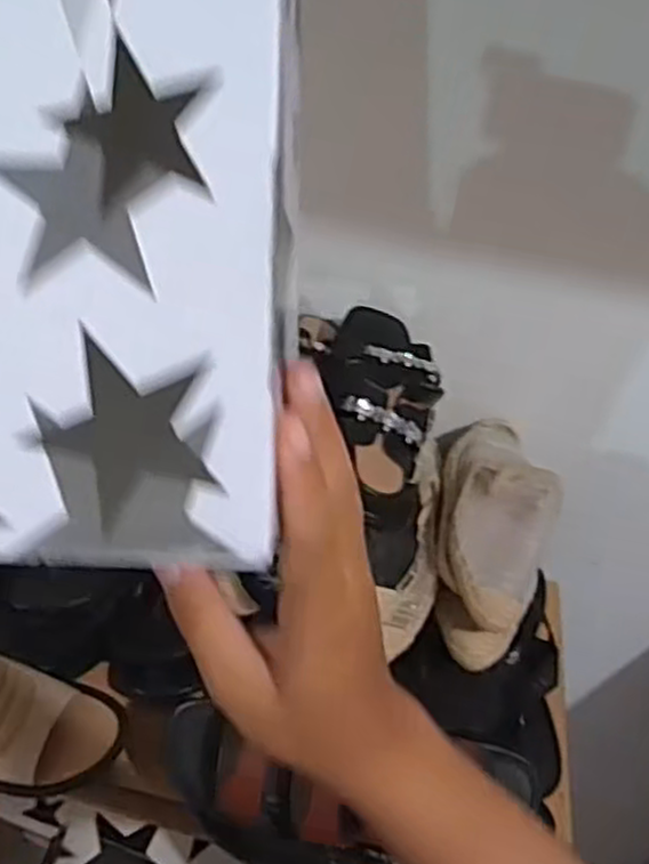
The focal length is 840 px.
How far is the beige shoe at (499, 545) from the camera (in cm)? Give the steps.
Opposite edges: (494, 420), (486, 669)
Physical span parallel to the image plane ~ 24.9 cm
Span in the image = sqrt((494 - 486)**2 + (669 - 420)**2) = 249 px
Depth = focal length * physical span / span in the image = 840 * 24.9 / 249 = 84.0 cm
